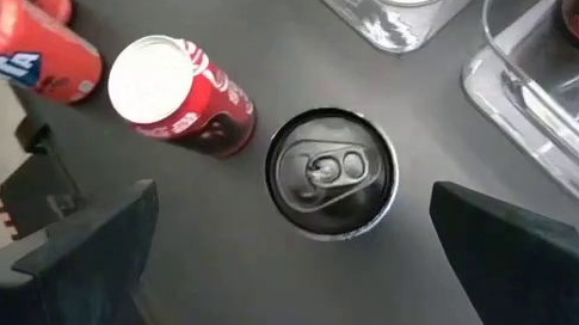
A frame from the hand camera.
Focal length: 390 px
**Question:** Does the red soda can @ [183, 104] surpass 0.02 m in width?
**Answer:** Yes

**Question:** Find the depth of the red soda can @ [183, 104]. (in meters) Just the number.
**Answer:** 0.222

